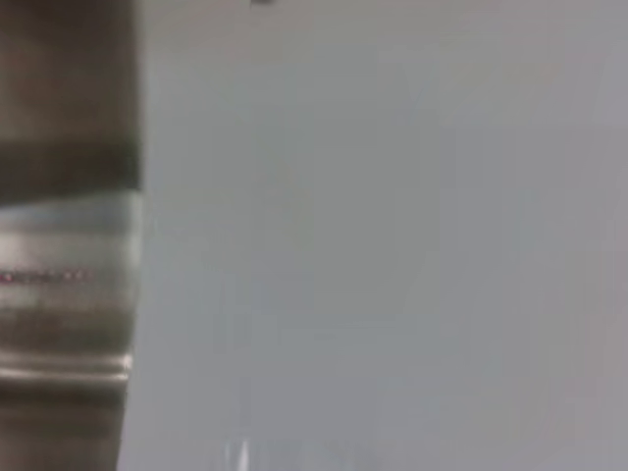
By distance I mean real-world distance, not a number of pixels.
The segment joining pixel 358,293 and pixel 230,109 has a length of sixteen centimetres.
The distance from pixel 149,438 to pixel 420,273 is twenty-one centimetres.
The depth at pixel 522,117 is forty-four centimetres.
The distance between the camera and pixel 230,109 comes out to forty-three centimetres.
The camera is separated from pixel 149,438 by thirty-nine centimetres.
